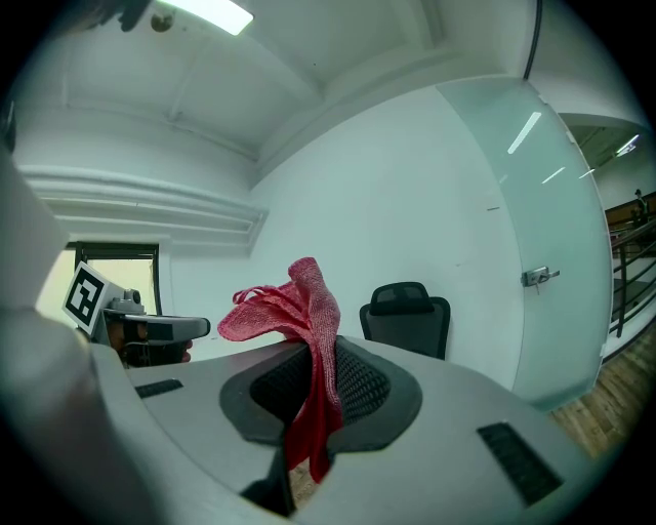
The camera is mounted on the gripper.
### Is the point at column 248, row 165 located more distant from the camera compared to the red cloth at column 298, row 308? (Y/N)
Y

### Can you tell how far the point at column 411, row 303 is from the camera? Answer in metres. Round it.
The point at column 411, row 303 sits about 0.78 m away.

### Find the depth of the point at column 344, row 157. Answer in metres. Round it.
Looks like 1.15 m.

